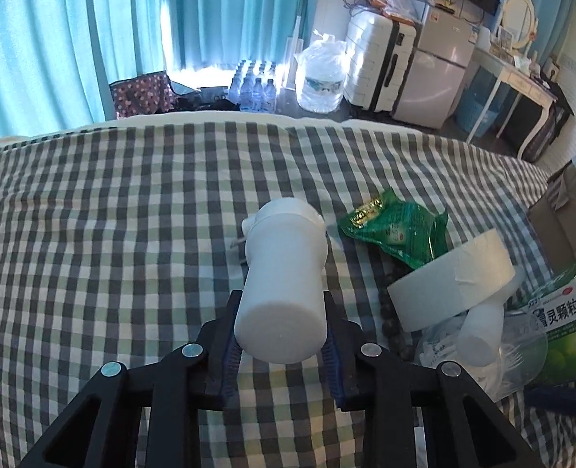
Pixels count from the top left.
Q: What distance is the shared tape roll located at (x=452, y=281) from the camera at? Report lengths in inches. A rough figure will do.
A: 4 inches
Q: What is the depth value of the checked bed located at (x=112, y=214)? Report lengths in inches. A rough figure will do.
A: 7 inches
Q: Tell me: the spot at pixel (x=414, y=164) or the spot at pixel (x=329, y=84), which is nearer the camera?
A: the spot at pixel (x=414, y=164)
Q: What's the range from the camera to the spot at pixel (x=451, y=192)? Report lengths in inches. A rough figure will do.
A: 9 inches
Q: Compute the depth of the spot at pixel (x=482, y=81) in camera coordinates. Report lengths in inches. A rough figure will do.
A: 55 inches
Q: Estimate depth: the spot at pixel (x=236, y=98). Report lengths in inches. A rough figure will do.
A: 50 inches
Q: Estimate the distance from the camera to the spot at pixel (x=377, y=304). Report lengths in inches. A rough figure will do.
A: 7 inches
